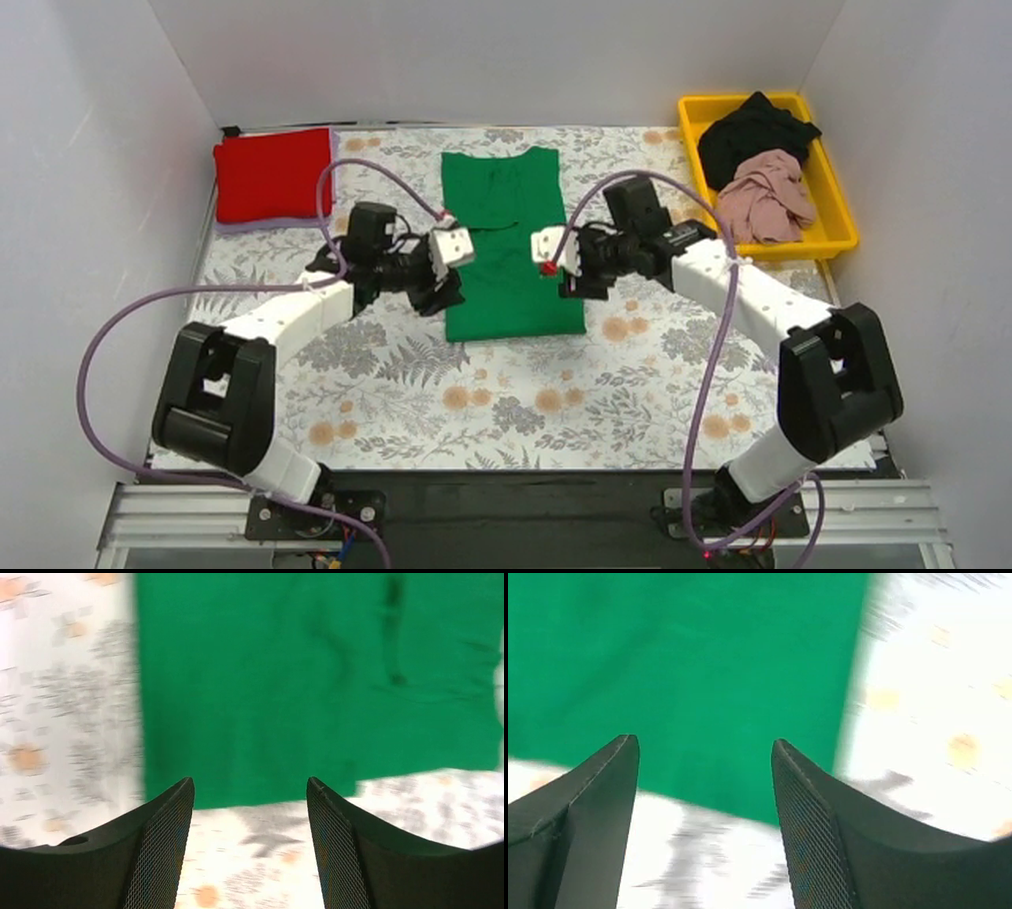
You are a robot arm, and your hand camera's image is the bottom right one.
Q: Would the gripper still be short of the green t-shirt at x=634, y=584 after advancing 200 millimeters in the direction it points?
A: No
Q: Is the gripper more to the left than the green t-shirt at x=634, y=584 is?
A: No
